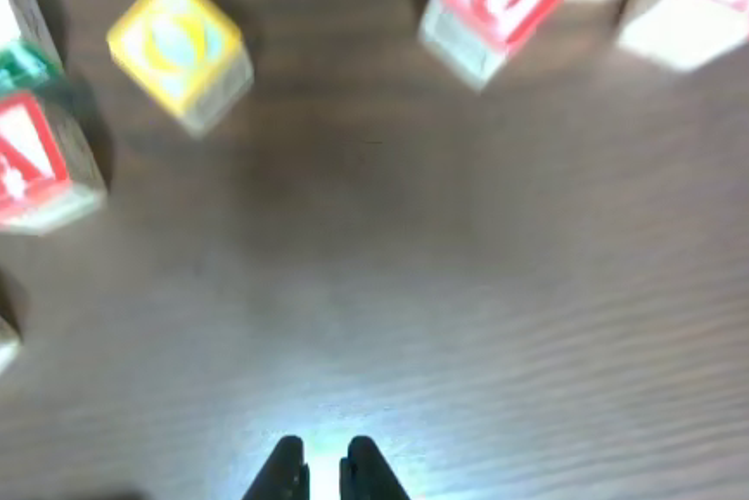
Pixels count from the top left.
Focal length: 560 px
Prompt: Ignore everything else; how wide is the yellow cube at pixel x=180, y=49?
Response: Looks like 43 millimeters.

